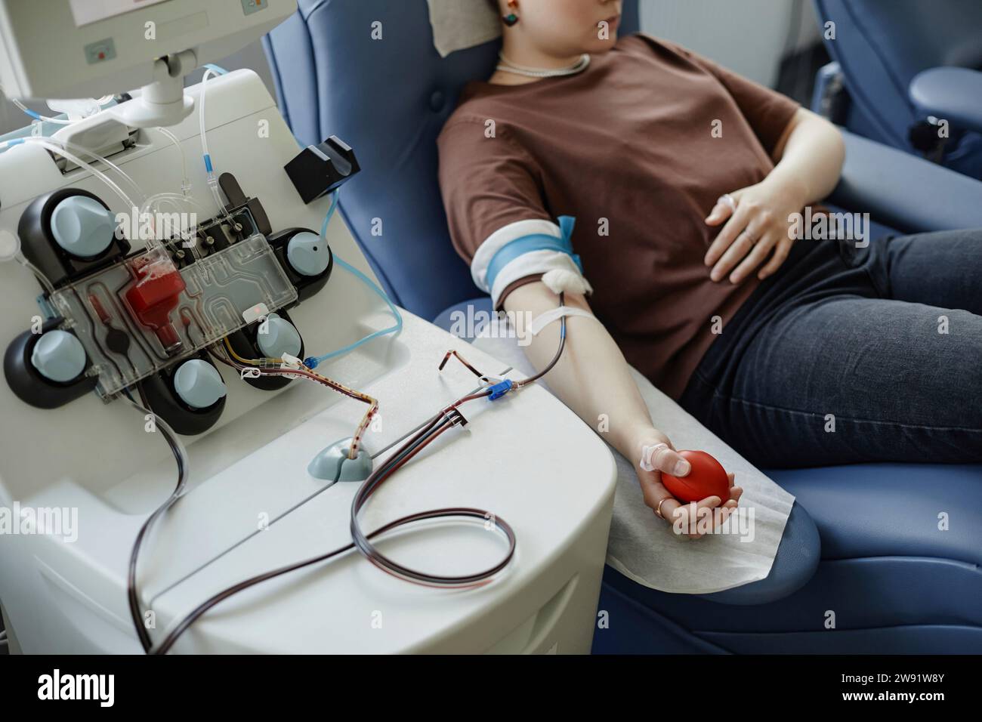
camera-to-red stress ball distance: 1.3 metres
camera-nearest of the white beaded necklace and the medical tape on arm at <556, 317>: the medical tape on arm
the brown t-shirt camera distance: 1.6 metres
